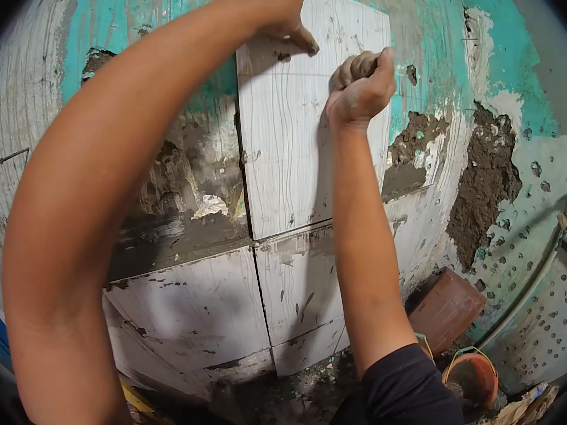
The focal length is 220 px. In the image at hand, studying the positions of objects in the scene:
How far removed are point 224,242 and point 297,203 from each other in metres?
0.118

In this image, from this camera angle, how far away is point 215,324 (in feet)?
1.164

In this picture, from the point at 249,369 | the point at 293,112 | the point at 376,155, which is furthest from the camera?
the point at 249,369

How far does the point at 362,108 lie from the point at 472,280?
0.863 m

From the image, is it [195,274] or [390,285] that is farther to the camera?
[195,274]

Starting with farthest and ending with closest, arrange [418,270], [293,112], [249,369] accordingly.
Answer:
[418,270] > [249,369] > [293,112]

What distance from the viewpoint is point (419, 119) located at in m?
0.375

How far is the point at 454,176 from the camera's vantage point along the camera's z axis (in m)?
0.581

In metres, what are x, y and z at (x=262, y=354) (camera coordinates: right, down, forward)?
(-0.061, 0.414, 0.540)

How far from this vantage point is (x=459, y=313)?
0.592m

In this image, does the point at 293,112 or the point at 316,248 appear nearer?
the point at 293,112

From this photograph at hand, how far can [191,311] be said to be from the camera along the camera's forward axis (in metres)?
0.317

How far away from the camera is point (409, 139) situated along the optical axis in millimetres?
389

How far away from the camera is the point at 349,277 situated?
0.267 m

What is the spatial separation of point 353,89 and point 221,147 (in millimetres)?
161

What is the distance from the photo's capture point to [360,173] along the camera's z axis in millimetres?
238

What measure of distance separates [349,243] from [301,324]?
329 mm

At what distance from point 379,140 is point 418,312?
2.778ft

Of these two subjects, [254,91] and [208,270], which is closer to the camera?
[254,91]

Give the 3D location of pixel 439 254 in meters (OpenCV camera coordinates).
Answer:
(0.668, 0.176, 0.747)

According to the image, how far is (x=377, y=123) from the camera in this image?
305 millimetres

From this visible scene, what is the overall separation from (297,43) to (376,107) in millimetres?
118

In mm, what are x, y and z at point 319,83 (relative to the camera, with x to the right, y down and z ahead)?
(45, -163, 238)
